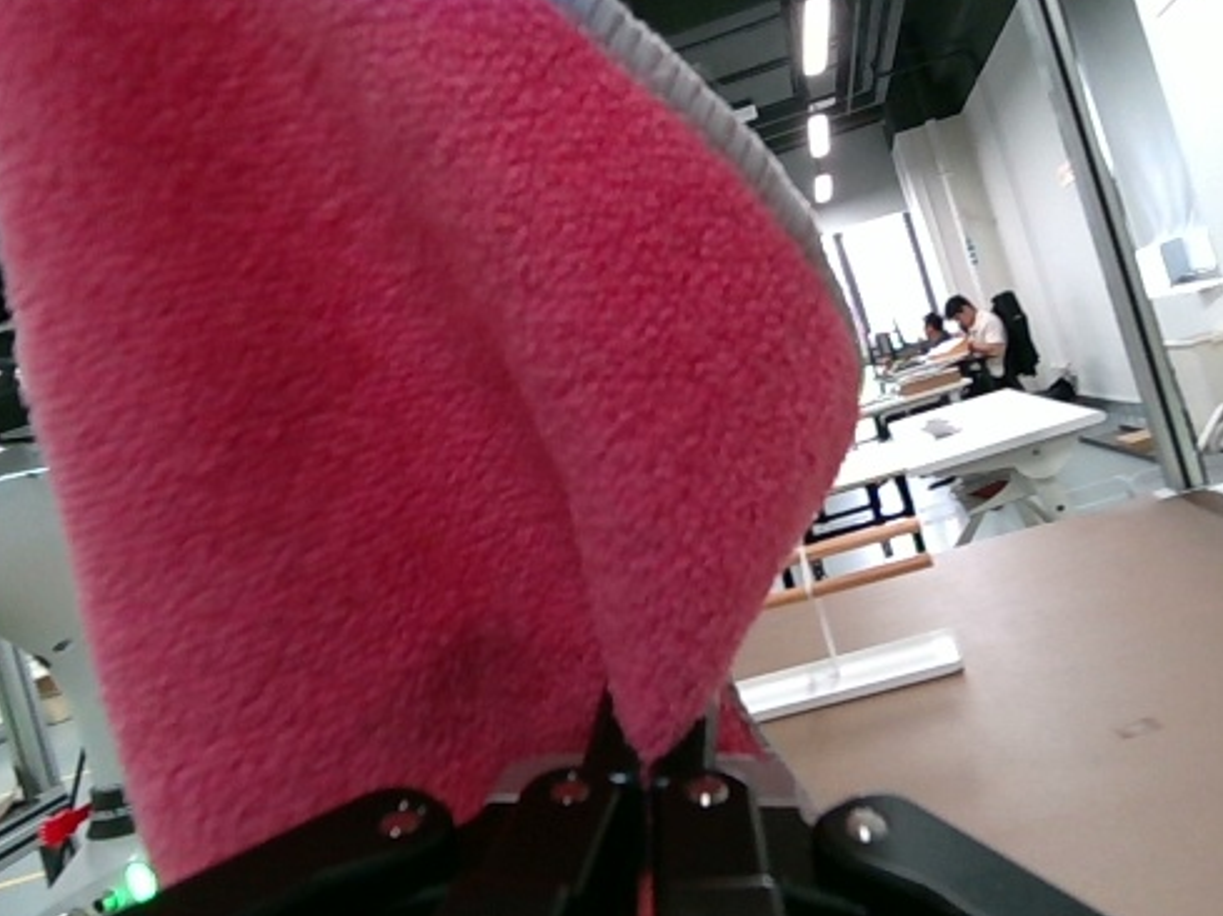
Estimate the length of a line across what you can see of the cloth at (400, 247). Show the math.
Actual size ≈ 10.4 cm
Endpoints: (19, 329), (780, 167)
Size in pixels = √((780 - 19)² + (329 - 167)²) = 778 px
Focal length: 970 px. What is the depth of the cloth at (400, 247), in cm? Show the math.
Depth = focal length · actual size / size in pixels = 970 · 10.4 / 778 = 13.0 cm
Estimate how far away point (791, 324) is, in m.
0.131
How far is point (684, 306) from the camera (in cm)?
12.8
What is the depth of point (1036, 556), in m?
1.153
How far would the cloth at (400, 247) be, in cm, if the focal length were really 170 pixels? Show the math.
Depth = focal length · actual size / size in pixels = 170 · 10.4 / 778 = 2.3 cm
